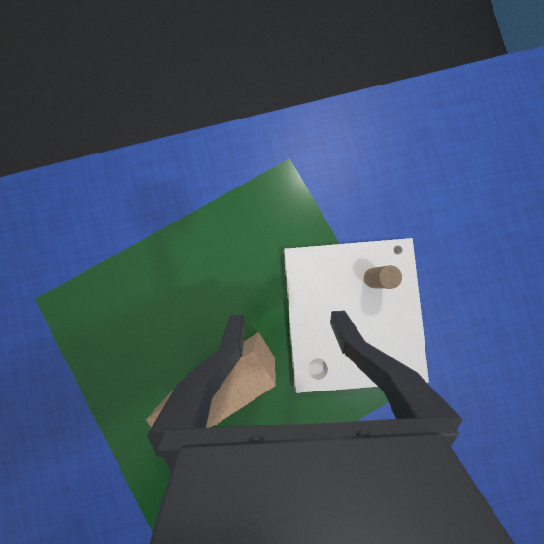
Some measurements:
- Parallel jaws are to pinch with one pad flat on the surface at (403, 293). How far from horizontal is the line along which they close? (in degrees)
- 90°
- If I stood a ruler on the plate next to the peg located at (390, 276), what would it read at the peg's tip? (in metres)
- 0.030 m
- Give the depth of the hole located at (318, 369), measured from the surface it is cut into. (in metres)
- 0.007 m
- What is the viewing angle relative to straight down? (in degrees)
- 3°
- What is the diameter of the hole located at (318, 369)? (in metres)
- 0.019 m
